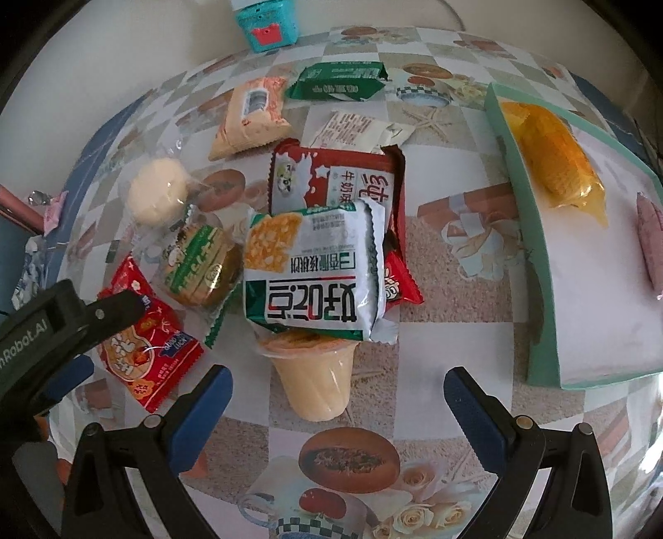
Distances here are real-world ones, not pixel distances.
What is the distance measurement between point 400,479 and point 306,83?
287 mm

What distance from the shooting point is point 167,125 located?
0.223 metres

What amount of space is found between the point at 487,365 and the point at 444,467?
0.195 feet

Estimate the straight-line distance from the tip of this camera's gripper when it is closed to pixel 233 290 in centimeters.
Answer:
6.8

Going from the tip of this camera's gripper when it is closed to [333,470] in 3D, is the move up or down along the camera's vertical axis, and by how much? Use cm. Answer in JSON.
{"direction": "down", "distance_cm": 5.8}

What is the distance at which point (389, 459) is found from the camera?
0.358 ft

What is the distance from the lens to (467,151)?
14.7 cm

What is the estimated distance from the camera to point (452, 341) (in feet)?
0.394

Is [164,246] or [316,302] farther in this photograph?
[164,246]

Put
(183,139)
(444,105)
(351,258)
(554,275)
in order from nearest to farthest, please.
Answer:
(351,258) → (554,275) → (444,105) → (183,139)

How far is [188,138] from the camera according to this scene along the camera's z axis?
0.200 meters

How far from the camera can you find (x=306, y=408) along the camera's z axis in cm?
10.4

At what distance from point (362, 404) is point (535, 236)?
0.423 feet

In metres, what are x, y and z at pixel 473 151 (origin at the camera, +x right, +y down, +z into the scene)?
(0.101, -0.104, 0.146)

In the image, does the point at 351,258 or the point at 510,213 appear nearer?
the point at 351,258

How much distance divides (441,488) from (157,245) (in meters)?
0.257

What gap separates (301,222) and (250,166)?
109mm

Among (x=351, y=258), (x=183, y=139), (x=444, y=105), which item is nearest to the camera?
(x=351, y=258)

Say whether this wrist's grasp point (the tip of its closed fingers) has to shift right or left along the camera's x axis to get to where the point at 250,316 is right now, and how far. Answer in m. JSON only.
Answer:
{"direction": "left", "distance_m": 0.041}

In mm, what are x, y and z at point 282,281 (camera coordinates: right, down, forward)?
(-23, -5, 106)

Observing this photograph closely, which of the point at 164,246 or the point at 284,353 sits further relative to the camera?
the point at 164,246

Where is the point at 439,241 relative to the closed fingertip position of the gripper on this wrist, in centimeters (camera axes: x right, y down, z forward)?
(5.8, -6.5, 0.5)

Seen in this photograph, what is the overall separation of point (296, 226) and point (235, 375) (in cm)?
9.0

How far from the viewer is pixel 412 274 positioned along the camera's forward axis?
131 mm

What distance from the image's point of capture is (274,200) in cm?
12.7

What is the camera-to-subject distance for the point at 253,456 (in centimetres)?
11.8

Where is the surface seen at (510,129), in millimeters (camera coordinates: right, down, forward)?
(116, -108, 113)
